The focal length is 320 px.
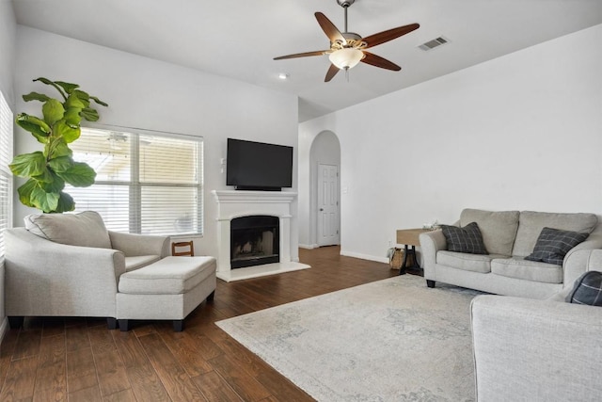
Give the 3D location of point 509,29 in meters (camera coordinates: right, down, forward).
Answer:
(2.26, -1.86, 3.48)

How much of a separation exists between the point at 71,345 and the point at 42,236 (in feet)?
3.25

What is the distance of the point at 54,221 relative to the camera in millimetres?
2826

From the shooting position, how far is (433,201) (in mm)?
4961

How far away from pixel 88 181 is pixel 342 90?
154 inches

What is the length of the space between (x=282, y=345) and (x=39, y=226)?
230cm

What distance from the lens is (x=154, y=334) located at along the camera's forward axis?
260 cm

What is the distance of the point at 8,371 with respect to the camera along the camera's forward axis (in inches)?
79.0

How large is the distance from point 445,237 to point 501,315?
298 cm

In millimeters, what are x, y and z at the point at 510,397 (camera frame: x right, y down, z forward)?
(754, 708, 1154)

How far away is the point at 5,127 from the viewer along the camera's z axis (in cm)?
296

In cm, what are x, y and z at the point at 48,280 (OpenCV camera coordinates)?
(-210, 66, 266)

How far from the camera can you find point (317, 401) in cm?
172

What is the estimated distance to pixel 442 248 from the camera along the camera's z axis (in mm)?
3893

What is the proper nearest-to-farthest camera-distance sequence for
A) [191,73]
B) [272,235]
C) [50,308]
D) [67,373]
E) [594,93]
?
[67,373] < [50,308] < [594,93] < [191,73] < [272,235]

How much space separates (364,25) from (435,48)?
1.11 m

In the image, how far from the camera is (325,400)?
5.64ft

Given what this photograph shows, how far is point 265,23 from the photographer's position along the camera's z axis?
3.33 metres

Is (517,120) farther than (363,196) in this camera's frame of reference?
No

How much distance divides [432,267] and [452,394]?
2239 millimetres

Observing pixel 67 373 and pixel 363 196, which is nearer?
pixel 67 373

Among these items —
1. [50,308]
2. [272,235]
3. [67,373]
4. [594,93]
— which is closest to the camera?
[67,373]
